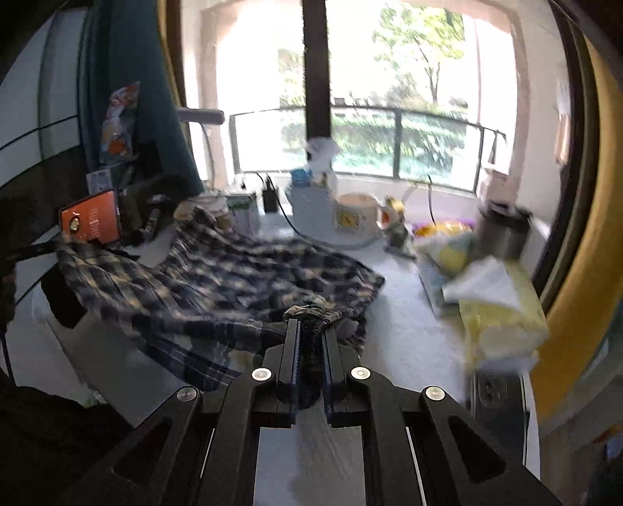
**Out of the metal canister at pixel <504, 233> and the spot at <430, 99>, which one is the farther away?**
spot at <430, 99>

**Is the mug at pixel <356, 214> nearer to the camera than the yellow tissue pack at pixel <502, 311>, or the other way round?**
yellow tissue pack

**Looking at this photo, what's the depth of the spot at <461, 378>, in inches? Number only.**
8.9

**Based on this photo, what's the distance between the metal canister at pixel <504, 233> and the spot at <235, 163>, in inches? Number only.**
95.1

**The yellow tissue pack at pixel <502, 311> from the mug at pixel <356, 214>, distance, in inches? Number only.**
14.5

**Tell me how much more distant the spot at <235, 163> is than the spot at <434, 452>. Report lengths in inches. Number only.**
84.6

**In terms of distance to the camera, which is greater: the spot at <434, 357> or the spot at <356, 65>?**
spot at <356, 65>

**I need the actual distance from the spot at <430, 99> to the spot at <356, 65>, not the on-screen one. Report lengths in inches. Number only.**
27.1

